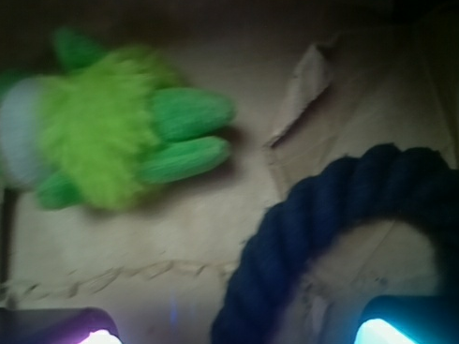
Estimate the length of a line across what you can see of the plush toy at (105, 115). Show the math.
Real size ~ 4.5 cm
Edges: (85, 204), (120, 49)
Size in pixels = sqrt((120 - 85)**2 + (204 - 49)**2) = 159 px
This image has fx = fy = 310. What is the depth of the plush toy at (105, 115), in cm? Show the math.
Distance = focal length * real size / size in pixels = 310 * 4.5 / 159 = 8.8 cm
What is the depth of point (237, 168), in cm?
10.6
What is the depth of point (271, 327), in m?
0.094
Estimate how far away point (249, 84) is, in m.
0.103
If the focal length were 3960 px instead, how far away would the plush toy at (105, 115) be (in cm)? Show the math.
Distance = focal length * real size / size in pixels = 3960 * 4.5 / 159 = 112.1 cm
